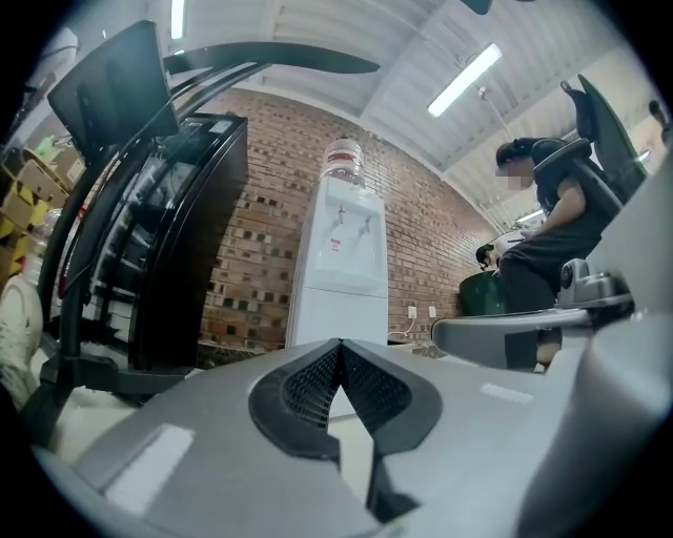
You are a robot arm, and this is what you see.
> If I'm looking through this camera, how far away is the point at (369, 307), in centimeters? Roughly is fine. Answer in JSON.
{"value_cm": 48}
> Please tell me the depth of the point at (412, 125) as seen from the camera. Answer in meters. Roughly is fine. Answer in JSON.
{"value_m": 1.74}
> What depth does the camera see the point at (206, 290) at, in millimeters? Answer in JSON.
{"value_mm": 577}
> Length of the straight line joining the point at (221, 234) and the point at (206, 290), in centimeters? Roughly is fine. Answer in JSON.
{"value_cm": 27}
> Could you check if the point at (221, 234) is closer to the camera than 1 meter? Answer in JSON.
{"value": true}
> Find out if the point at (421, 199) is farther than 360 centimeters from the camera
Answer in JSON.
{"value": false}
